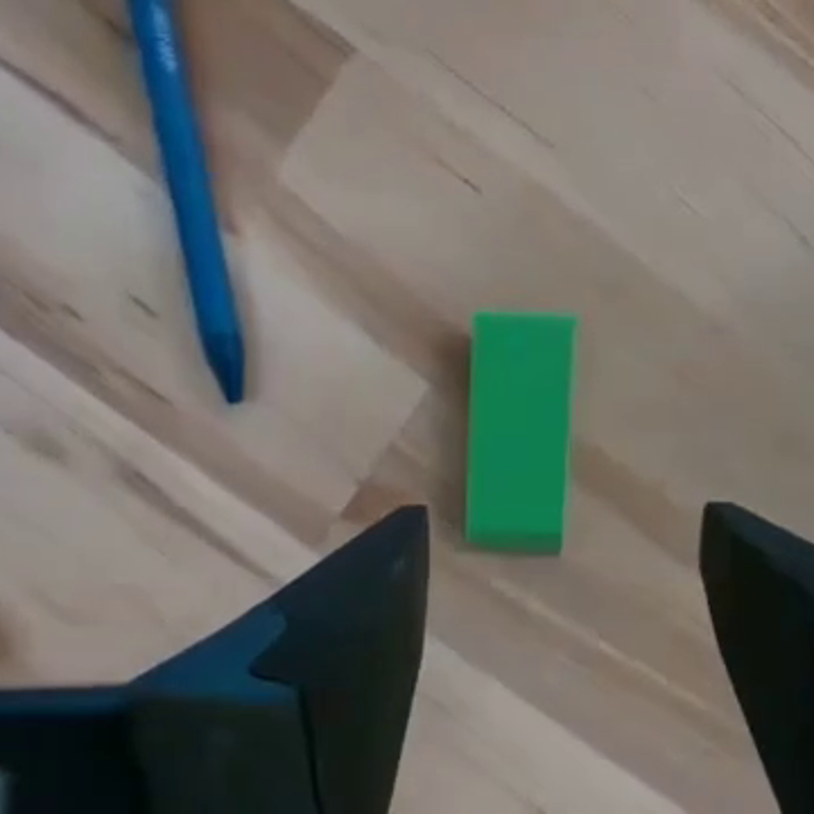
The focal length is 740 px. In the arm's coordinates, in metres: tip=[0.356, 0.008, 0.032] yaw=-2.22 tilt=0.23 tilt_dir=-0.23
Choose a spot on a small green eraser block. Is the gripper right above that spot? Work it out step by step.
Small green eraser block: at (518, 426)
Where the gripper would land: (578, 475)
Offset right in the image ≈ -0.011 m
Offset up in the image ≈ 0.010 m
Image right, in the arm's axes = (cos(yaw), sin(yaw)) = (cos(-2.22), sin(-2.22)) = (-0.605, -0.797)
Image up, in the arm's axes = (-sin(yaw), cos(yaw)) = (0.797, -0.605)
Move = offset right × image right + offset up × image up = -0.011 × (-0.605, -0.797) + 0.010 × (0.797, -0.605) = (0.015, 0.003) m
New position = tip + move = (0.356, 0.008) + (0.015, 0.003) = (0.371, 0.011) m
Length of the move = √(0.015² + 0.003²) = 0.015 m
Lined up (within 0.02 m)? 0.015 < 0.02, so yes
